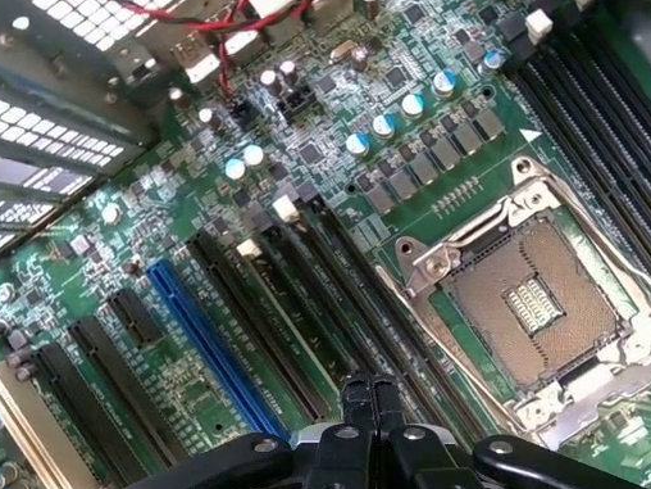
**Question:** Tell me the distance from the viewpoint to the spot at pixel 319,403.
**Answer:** Around 20 cm

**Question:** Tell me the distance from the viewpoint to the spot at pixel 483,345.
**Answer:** Around 20 cm

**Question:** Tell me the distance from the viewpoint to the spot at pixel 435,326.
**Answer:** Around 20 cm

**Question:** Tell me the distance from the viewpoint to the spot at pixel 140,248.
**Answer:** Around 21 cm

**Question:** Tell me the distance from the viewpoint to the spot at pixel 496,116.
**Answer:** Around 19 cm

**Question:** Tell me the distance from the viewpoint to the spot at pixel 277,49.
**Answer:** Around 21 cm

